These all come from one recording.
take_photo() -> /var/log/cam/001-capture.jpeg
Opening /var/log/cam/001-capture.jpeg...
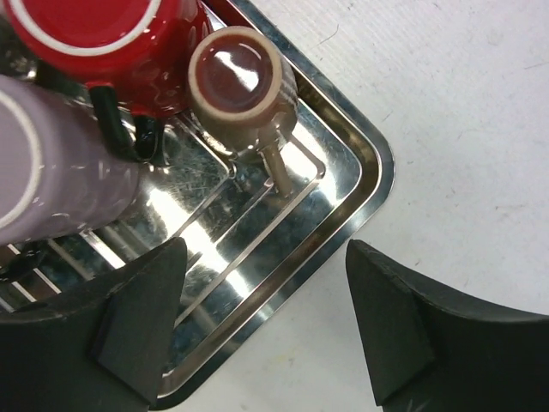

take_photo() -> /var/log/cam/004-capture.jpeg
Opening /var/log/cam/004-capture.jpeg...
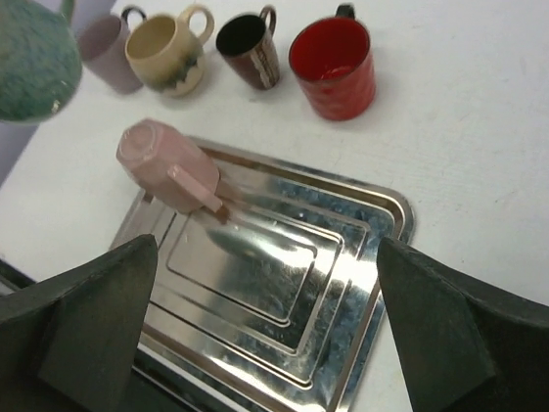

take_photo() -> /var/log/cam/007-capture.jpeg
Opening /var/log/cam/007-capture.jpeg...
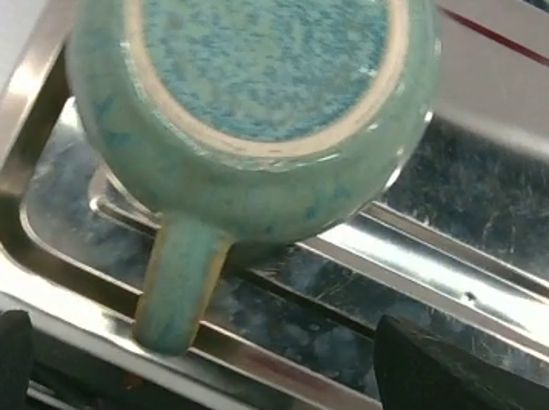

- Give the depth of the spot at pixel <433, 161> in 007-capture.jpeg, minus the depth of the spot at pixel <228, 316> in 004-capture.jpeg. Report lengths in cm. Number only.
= -18.0
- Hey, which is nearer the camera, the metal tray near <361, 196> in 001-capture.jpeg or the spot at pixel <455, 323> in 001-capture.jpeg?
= spot at pixel <455, 323> in 001-capture.jpeg
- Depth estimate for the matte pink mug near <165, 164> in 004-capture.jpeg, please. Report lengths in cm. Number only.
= 41.4
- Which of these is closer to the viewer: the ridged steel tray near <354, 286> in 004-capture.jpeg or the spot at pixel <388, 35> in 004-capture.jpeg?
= ridged steel tray near <354, 286> in 004-capture.jpeg
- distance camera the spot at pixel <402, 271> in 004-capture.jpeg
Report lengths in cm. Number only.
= 12.1
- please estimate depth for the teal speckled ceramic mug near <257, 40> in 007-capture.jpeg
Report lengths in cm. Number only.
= 15.5
